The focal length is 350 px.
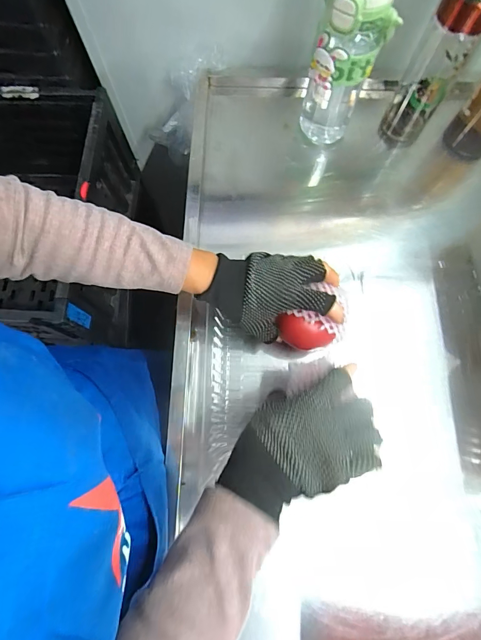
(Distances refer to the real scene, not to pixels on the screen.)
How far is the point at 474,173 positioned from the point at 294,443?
2.022 feet

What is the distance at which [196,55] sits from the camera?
1.810 feet

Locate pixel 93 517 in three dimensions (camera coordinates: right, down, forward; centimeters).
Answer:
(-8.5, 11.3, 21.6)

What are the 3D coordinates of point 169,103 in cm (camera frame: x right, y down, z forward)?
(-13.7, -42.1, 65.2)

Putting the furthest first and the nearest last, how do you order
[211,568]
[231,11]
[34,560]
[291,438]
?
[231,11] > [291,438] > [211,568] > [34,560]

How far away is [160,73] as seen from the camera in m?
0.592

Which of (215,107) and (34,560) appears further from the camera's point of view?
(215,107)

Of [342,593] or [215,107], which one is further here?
[215,107]

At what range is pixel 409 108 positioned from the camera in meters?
0.488

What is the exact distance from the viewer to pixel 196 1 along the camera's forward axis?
0.462m

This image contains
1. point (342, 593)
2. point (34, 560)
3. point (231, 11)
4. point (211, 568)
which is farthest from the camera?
point (231, 11)

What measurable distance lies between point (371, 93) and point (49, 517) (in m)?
0.687

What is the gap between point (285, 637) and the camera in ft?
1.347

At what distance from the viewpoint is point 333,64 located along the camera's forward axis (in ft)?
1.300

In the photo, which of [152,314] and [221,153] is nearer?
[221,153]

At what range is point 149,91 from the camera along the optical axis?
24.87 inches

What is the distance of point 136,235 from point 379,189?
52.1 centimetres

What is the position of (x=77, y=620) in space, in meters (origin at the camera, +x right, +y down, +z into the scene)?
(-0.084, 0.154, 0.197)

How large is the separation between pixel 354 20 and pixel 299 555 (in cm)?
60.8

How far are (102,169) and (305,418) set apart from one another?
540 millimetres

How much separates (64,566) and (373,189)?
27.63 inches

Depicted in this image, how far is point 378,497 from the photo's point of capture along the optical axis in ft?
1.514

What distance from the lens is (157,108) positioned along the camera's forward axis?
66.5cm
